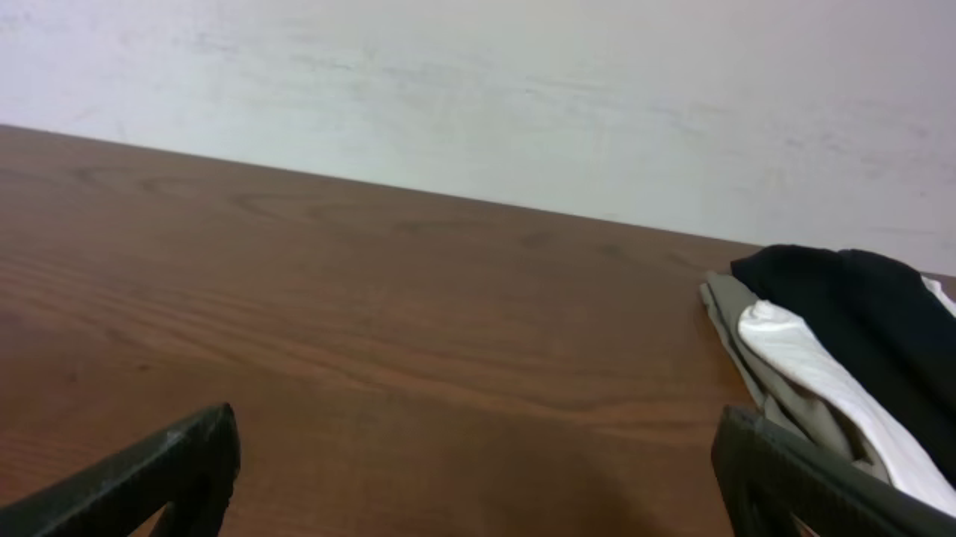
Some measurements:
### how much further does the gripper need to advance to be level with the white garment at (778,336)
In cm, please. Just the number.
24.7

### Report the distance the black cloth at (882,322) lies ahead of the fingertips along the gripper's heading. In cm, please. Just the number.
25.1

### How far should the hand move laterally to line up with the white garment at (778,336) in cm? Just the number. Positive means left.
-23.5

